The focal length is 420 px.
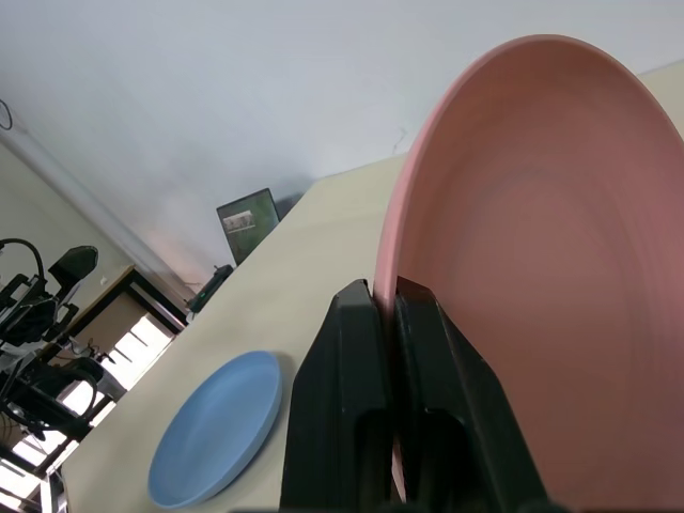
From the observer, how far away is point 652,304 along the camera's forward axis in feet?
0.572

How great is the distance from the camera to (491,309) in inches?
5.31

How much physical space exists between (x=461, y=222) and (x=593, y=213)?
0.243 feet

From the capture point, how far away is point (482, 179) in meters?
0.139

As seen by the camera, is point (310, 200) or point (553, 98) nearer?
point (553, 98)

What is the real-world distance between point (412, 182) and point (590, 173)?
0.112m

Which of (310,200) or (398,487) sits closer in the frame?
(398,487)

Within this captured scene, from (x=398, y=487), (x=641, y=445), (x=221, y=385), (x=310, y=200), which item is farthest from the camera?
(x=310, y=200)

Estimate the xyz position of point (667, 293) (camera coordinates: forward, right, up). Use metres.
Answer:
(0.174, 0.138, -0.015)

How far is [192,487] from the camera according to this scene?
42.5 centimetres

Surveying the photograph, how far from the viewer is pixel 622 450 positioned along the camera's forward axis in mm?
149

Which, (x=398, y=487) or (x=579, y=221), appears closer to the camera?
(x=398, y=487)

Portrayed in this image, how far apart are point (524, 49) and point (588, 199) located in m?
0.076

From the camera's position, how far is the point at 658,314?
0.569 ft

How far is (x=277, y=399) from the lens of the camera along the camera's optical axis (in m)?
0.416

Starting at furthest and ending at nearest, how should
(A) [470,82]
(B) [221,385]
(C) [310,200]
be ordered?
(C) [310,200] → (B) [221,385] → (A) [470,82]

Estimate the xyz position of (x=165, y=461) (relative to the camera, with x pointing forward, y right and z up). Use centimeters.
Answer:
(46.8, -19.2, -22.9)

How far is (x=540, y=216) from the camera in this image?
0.155 m

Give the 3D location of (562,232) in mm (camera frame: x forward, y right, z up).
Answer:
(160, 86, 9)

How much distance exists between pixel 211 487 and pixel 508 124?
0.395 m

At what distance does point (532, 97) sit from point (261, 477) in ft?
1.247

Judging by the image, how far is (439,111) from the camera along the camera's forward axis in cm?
9.8

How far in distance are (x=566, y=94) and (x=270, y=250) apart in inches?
27.45
